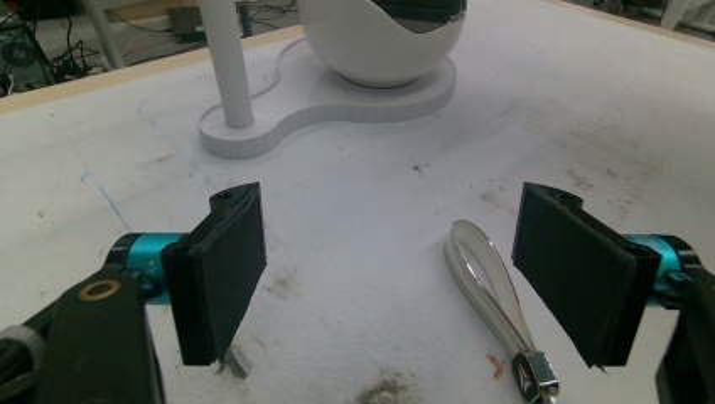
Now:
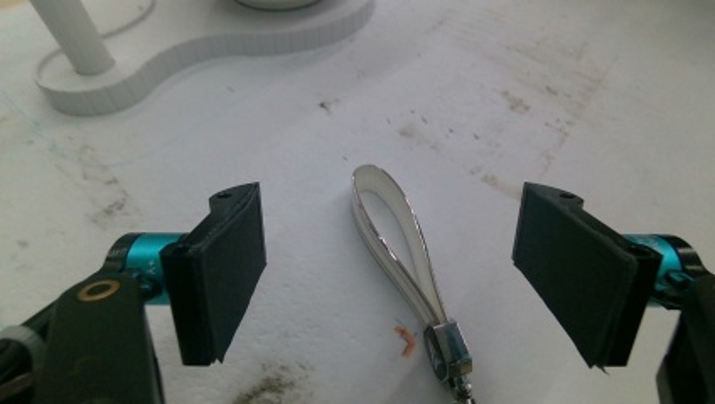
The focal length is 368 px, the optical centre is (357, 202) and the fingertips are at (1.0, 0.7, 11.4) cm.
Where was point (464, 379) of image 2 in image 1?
[552, 399]
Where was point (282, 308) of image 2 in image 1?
[393, 327]
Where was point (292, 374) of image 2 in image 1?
[404, 380]
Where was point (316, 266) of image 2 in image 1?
[419, 297]
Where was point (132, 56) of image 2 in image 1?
[267, 116]
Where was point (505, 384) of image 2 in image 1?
out of view
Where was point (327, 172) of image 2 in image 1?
[424, 223]
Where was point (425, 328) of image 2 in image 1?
[514, 357]
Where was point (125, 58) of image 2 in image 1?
[262, 116]
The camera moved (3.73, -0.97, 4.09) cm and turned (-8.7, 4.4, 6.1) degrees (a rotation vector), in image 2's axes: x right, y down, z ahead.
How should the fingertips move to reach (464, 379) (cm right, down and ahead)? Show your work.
Match in image 1: (552, 399)
Lens distortion: small
Without the rotation = (552, 399) rotated by (8.7, -4.4, -6.1) degrees = (522, 309)
Disparity in y = 309 − 379 = -70 px
Pixels from centre = 309 − 202 = 107 px
Depth = (focal length × move down − pixels from centre × move ahead) ÷ disparity = (368 × (-0.97) − 107 × 4.09) ÷ (-70) = (-356.96 − 437.63) ÷ (-70) = -794.59 ÷ (-70) = 11.4 cm
Right of the camera = (x − centre x) × depth ÷ focal length = (464 − 357) × 11.4 ÷ 368 = 3.3 cm
Down from the camera = (y − centre y) × depth ÷ focal length = (379 − 202) × 11.4 ÷ 368 = 5.5 cm
Offset = (right, down, depth) − fingertips = (3.3, 5.5, 11.4) − (1.0, 0.7, 11.4) = (2.3, 4.8, 0.0) cm
Between the fingers? no
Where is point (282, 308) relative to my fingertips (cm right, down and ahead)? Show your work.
Match in image 1: (393, 327)
Lens distortion: small
Without the rotation = (393, 327) rotated by (8.7, -4.4, -6.1) degrees = (373, 264)
Disparity in x = 373 − 282 = 91 px
Pixels from centre = 373 − 357 = 16 px
Depth = (focal length × move right − pixels from centre × move ahead) ÷ disparity = (368 × 3.73 − 16 × 4.09) ÷ 91 = (1372.64 − 65.44) ÷ 91 = 1307.2 ÷ 91 = 14.4 cm
Right of the camera = (x − centre x) × depth ÷ focal length = (282 − 357) × 14.4 ÷ 368 = -2.9 cm
Down from the camera = (y − centre y) × depth ÷ focal length = (308 − 202) × 14.4 ÷ 368 = 4.1 cm
Offset = (right, down, depth) − fingertips = (-2.9, 4.1, 14.4) − (1.0, 0.7, 11.4) = (-3.9, 3.4, 3.0) cm
Between the fingers? no
